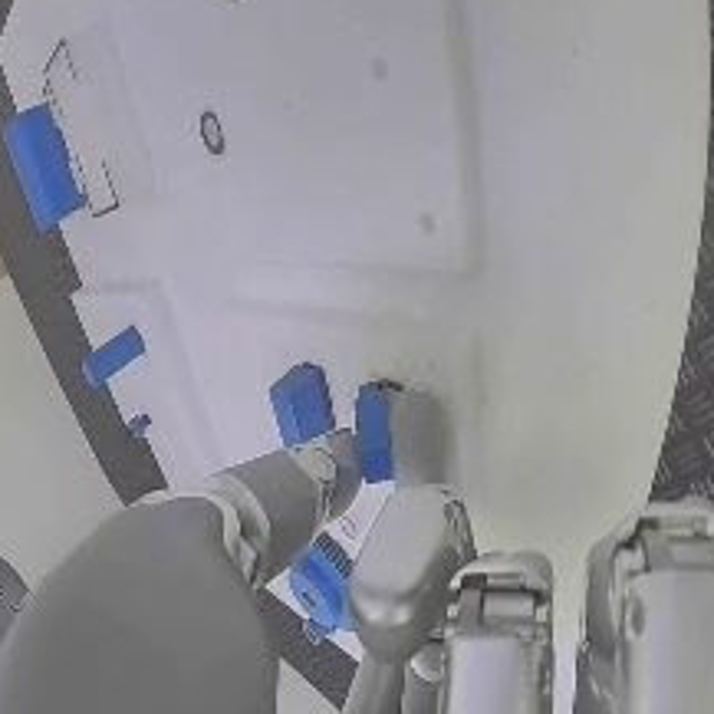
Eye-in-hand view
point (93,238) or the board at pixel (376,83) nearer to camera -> board at pixel (376,83)
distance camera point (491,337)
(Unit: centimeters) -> 11.8
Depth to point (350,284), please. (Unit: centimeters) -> 14.3
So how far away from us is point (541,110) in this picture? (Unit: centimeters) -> 8.9
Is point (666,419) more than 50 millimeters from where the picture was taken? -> Yes
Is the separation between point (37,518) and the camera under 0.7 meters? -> No
